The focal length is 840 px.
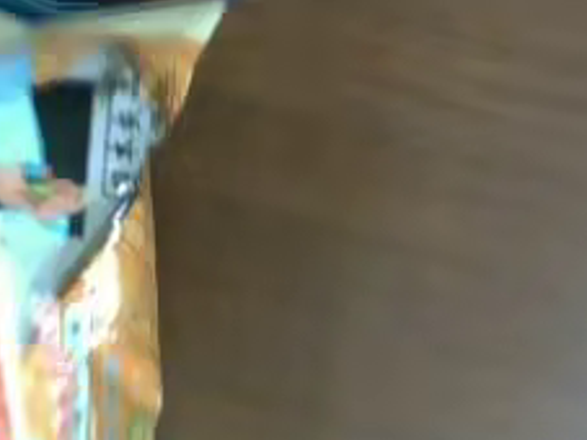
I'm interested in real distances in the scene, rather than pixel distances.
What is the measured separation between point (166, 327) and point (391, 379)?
2.44 inches

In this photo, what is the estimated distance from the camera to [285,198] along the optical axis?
221mm

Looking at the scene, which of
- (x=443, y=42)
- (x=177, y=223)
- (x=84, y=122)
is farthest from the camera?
(x=177, y=223)

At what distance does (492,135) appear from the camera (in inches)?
8.16

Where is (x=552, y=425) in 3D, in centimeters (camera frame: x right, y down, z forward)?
(6.1, 4.9, 21.9)

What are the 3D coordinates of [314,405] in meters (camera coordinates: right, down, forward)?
(0.005, 0.049, 0.232)

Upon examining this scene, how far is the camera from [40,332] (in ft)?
0.612

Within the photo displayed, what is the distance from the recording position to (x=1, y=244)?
0.587 feet

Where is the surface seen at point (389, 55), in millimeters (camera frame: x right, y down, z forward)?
(23, -40, 208)

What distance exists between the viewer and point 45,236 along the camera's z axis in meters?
0.179

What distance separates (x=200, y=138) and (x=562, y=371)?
0.106 meters

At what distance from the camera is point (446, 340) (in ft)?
0.723

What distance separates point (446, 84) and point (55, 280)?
0.338 ft

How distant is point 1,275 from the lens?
0.181 metres

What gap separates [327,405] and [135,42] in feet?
0.362

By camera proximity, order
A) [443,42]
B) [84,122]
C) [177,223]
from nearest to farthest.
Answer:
[84,122]
[443,42]
[177,223]

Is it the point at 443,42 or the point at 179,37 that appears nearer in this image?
the point at 179,37

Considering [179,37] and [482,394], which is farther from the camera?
[482,394]

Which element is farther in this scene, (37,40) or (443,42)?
(443,42)

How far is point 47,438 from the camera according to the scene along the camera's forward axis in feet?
0.643

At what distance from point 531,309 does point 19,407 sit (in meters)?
0.124

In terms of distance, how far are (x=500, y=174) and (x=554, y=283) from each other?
0.094 ft

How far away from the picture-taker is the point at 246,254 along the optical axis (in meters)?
0.227
